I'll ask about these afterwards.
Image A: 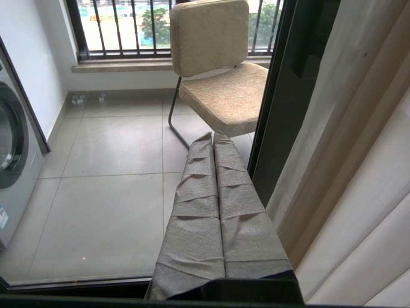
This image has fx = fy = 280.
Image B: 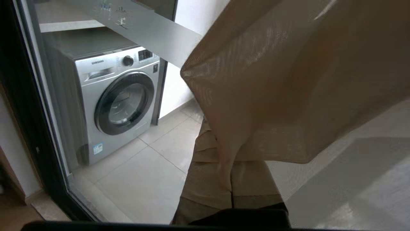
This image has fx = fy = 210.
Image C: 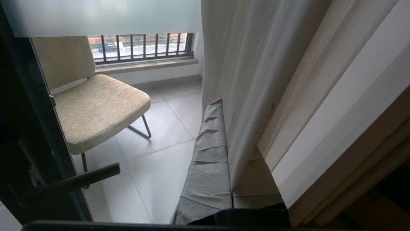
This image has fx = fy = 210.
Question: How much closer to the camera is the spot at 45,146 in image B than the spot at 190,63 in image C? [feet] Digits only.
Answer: 4.4

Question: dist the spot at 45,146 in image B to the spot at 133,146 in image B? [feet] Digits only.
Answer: 2.4

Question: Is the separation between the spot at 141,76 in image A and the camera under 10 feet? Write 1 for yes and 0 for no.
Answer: 1

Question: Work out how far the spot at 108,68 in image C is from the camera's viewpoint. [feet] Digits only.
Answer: 6.0

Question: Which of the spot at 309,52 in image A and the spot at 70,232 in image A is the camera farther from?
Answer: spot at 70,232 in image A

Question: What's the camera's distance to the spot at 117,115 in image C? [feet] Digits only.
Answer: 4.1

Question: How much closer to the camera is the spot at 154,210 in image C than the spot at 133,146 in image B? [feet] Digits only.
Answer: 1.4

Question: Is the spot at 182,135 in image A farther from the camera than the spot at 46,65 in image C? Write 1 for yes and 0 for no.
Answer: 1

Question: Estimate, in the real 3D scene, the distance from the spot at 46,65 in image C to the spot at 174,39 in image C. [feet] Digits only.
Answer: 4.0

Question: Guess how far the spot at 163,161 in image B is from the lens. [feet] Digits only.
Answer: 5.4

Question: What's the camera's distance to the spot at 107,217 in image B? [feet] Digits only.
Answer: 4.0

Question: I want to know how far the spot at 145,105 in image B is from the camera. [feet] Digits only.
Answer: 5.0

